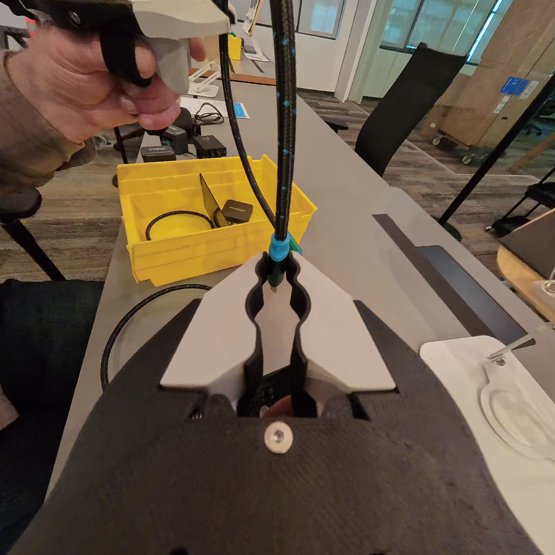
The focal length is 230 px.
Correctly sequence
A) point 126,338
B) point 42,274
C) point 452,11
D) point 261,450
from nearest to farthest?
1. point 261,450
2. point 126,338
3. point 42,274
4. point 452,11

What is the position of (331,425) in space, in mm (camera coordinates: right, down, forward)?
(12, 33, 52)

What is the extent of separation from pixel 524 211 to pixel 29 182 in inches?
139.17

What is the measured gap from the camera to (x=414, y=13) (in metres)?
3.82

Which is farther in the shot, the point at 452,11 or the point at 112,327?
the point at 452,11

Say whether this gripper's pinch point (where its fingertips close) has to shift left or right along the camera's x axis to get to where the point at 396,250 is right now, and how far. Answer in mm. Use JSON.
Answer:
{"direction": "right", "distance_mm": 267}

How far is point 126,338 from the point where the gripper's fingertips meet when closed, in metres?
0.27

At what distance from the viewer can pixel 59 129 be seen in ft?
0.76

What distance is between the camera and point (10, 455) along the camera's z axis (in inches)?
9.91

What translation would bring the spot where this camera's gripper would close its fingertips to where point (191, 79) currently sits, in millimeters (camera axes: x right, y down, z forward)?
(-439, -999, 1038)

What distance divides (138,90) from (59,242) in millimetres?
1553

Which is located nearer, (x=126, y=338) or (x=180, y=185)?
(x=126, y=338)

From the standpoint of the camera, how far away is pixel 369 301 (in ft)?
1.35

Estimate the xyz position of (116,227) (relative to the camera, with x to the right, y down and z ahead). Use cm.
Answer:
(-99.4, -30.5, 143.4)

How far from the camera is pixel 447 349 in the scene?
36.6 centimetres

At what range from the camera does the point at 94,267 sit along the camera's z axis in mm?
1218

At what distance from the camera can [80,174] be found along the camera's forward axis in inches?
68.61

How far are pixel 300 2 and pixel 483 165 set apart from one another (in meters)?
4.25

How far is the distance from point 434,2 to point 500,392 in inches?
243.52

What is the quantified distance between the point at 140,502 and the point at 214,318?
0.05 metres

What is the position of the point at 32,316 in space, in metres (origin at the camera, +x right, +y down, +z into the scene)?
(-0.331, 0.053, 0.315)

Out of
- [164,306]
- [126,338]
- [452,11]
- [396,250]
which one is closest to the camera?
[126,338]

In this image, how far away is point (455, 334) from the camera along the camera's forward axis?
393 mm

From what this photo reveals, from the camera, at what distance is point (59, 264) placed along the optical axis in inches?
47.20

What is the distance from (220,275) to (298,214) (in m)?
0.17

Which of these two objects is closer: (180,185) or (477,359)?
(477,359)

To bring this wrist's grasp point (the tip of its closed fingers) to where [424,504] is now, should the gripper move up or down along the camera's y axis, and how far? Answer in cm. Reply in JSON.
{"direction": "down", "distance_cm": 5.4}
